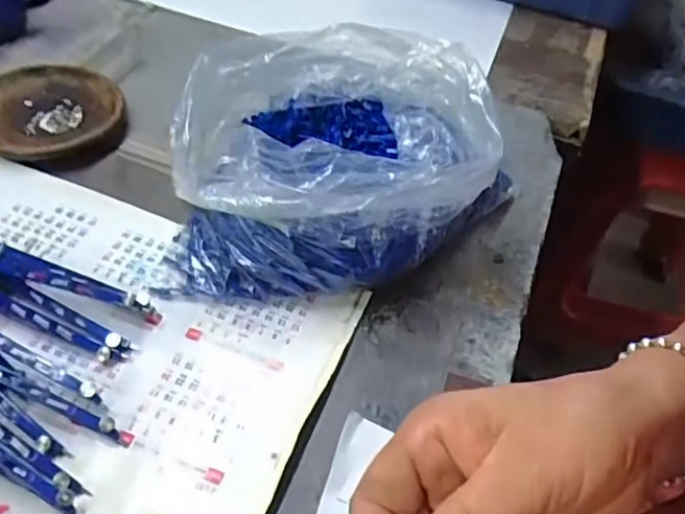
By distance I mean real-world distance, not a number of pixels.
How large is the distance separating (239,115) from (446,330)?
0.217m

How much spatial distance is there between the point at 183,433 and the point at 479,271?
0.707 ft

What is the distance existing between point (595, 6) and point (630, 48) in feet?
0.380

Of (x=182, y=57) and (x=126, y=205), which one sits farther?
(x=182, y=57)

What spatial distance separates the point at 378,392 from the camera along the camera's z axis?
354 millimetres

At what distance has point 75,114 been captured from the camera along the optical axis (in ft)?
1.620

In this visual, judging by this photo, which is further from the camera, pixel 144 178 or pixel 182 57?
pixel 182 57

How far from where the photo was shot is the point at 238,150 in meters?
0.387

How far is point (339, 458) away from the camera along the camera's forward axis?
0.321 m

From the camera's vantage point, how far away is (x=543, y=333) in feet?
3.491

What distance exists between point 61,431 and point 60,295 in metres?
0.088

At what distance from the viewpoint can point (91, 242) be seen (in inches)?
16.41

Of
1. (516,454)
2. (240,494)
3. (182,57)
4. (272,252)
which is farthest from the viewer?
(182,57)

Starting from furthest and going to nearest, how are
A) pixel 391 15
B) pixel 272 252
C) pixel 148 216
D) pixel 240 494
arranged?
pixel 391 15 → pixel 148 216 → pixel 272 252 → pixel 240 494

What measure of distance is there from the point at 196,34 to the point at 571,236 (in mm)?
627

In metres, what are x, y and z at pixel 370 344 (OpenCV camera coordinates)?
(0.017, 0.053, 0.376)

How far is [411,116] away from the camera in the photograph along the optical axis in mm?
428

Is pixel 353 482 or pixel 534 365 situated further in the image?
pixel 534 365

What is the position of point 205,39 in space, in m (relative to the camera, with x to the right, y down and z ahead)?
(-0.124, -0.196, 0.561)

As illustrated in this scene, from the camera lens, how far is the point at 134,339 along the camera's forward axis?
366 millimetres

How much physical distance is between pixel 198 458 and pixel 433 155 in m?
0.224

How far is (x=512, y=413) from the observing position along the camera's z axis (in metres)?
0.225

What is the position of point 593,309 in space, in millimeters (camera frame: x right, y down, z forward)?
(416, 87, 1031)
